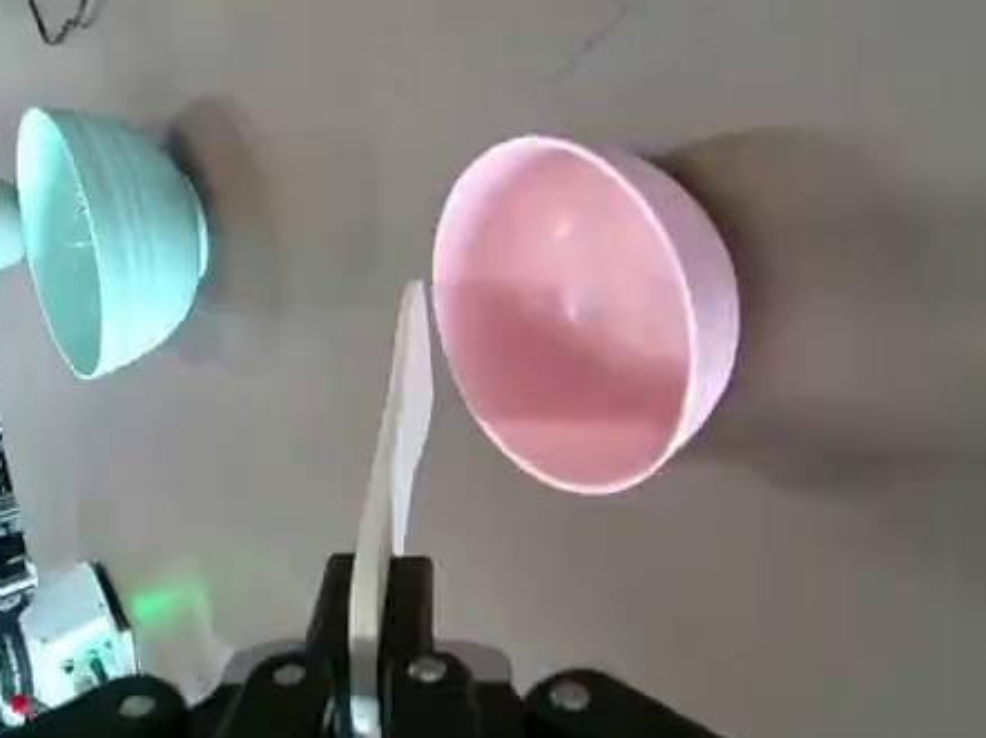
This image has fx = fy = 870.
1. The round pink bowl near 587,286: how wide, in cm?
around 11.8 cm
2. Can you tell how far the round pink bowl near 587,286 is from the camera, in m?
around 0.324 m
